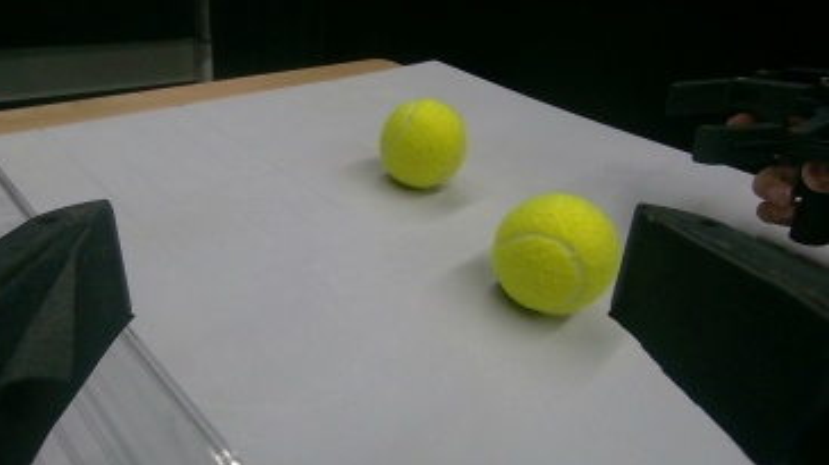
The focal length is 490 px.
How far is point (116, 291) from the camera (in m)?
0.085
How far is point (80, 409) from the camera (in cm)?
19.2
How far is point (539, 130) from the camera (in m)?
0.538
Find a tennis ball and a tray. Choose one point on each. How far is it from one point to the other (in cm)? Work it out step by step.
Tennis ball: pixel (557, 252), depth ≈ 24.3 cm
Tray: pixel (135, 461), depth ≈ 17.8 cm
Difference in the image plane ≈ 19.7 cm
Depth difference = 24.3 - 17.8 = 6.5 cm
Total distance = √(difference in the image plane² + depth difference²) = √(19.7² + 6.5²) = 20.7 cm
